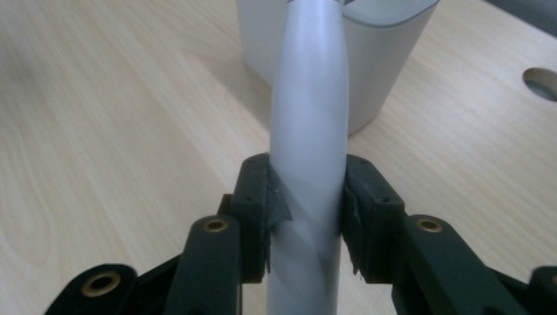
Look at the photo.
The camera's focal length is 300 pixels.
Please report how much more distance separates the camera from the surface at (x=106, y=234) than from the surface at (x=237, y=201).
137mm
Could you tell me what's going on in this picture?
A black two-fingered gripper is closed around a smooth, pale rod-like object. Behind it, a light grey container stands on a surface with a light wood grain. A round hole can be seen in the surface near the right edge.
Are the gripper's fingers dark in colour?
Yes, they're black.
Camera distance of the surface at (x=284, y=213)?
84mm
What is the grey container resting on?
A light wood-grain surface
Measure how far the container @ (x=386, y=56) and the surface at (x=362, y=8) are from each other.
37mm
From where the camera stands, is the container @ (x=386, y=56) or the pale handle @ (x=309, y=97) closer?
the pale handle
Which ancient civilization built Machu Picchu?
The Inca
